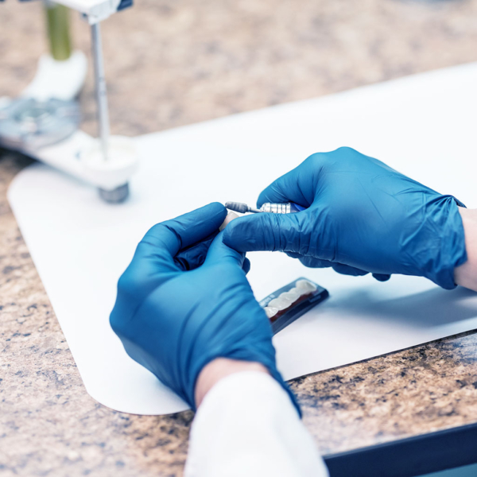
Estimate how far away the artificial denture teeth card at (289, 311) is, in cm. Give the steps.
Endpoints: (271, 328), (326, 289)
Real size ≈ 5.5 cm
Size in pixels = √((326 - 271)² + (328 - 289)²) = 67 px
Focal length ≈ 1140 px
Distance from the camera = focal length · real size / size in pixels = 1140 · 5.5 / 67 = 93.6 cm
